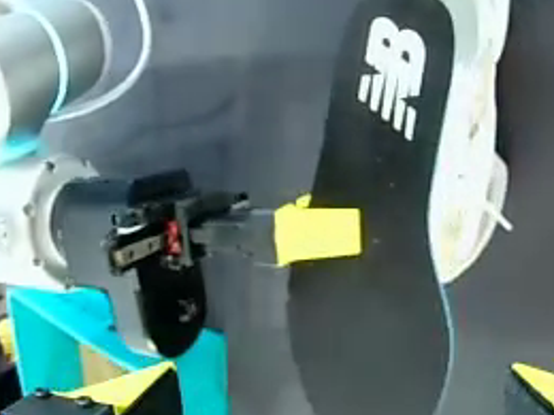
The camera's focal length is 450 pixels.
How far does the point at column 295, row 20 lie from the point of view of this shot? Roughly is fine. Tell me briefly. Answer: Depth: 0.48 meters.
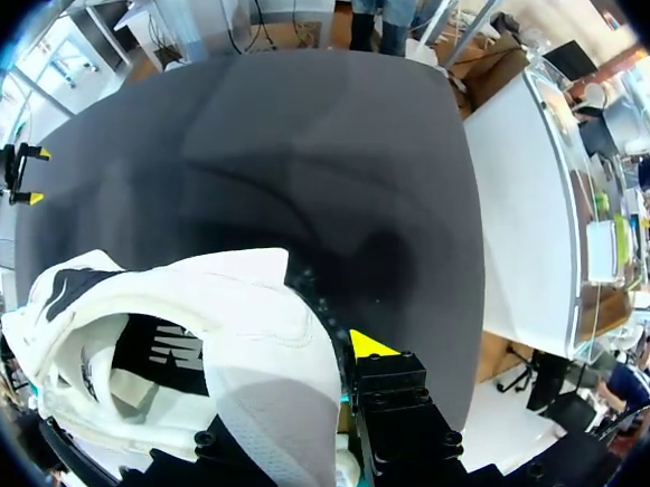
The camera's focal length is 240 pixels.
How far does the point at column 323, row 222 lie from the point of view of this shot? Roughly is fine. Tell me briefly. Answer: Depth: 0.39 meters.
